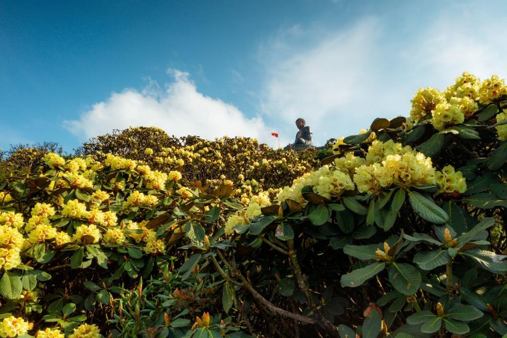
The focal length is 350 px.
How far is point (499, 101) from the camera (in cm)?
120.7
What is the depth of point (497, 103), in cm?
121.0
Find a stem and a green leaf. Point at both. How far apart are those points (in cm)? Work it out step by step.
Stem: pixel (263, 299), depth ≈ 105.3 cm
Green leaf: pixel (361, 275), depth ≈ 82.9 cm
Difference across the image ≈ 26.5 cm
Depth difference = 105.3 - 82.9 = 22.4 cm
Total distance = sqrt(difference across the image^2 + depth difference^2) = sqrt(26.5^2 + 22.4^2) = 34.7 cm
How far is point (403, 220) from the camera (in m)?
1.14
